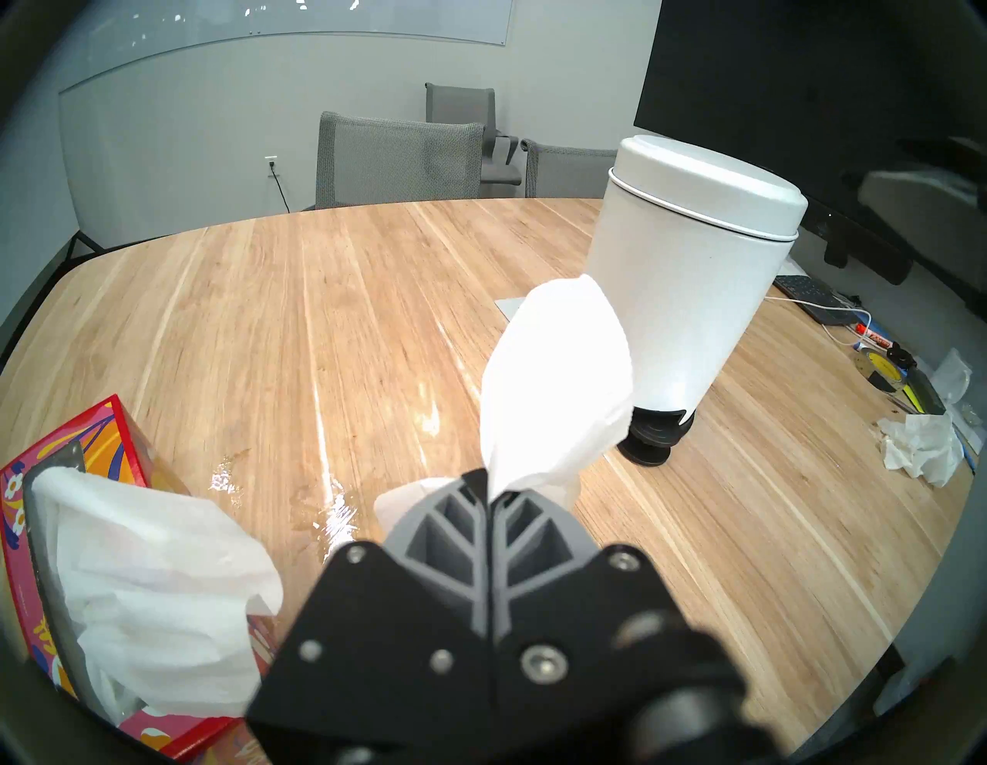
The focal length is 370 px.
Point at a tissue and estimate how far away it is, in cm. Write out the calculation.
Position in the image: (554, 385)
Edge pixels: (481, 388), (632, 393)
Span in pixels = √((632 − 481)² + (393 − 388)²) = 151 px
True span ≈ 5.1 cm
Depth = focal length × true span ÷ span in pixels = 370 × 5.1 ÷ 151 = 12.5 cm
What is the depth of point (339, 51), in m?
1.80
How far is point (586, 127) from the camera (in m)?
2.65
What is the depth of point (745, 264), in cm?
26.2
